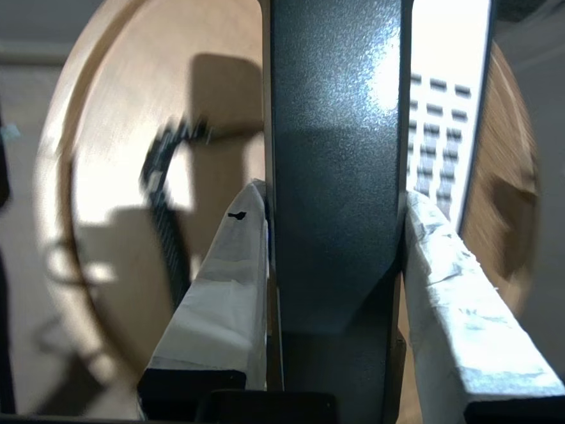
How far is the black shaft at pixel <337, 173> away from the spot at pixel <404, 208>? I need it in centimetres. Return JSON.
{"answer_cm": 2.2}

What's the distance to the black shaft at pixel <337, 173> from the camera position? I need it in centimetres. Return JSON.
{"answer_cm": 11.7}

From where this photo was taken, how far away is the spot at pixel <336, 166>? I need it in centimetres. Return JSON.
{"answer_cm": 11.7}

